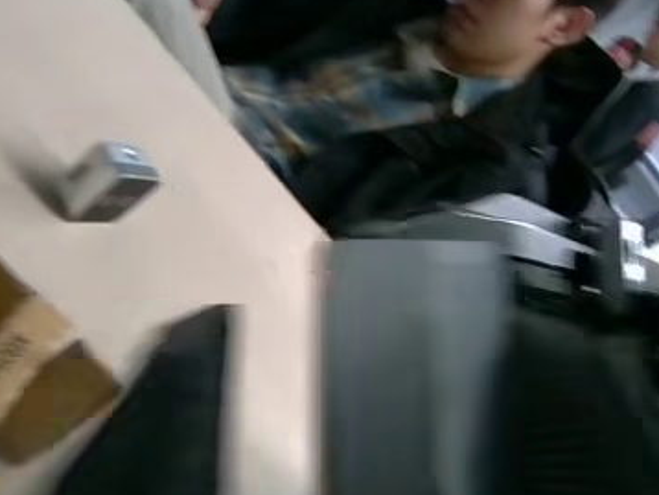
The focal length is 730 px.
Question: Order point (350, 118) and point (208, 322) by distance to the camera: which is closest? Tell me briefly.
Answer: Looks like point (208, 322).

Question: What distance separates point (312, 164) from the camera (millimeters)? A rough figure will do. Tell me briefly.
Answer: Point (312, 164) sits about 970 mm away.

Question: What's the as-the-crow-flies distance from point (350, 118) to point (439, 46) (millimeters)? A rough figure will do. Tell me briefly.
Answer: Straight line: 167 mm.

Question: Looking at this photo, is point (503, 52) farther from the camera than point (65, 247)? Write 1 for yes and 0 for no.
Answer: 1

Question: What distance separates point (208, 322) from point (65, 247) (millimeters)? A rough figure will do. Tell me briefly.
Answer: Looks like 264 mm.

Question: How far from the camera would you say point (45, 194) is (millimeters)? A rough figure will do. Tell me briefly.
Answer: Point (45, 194) sits about 356 mm away.

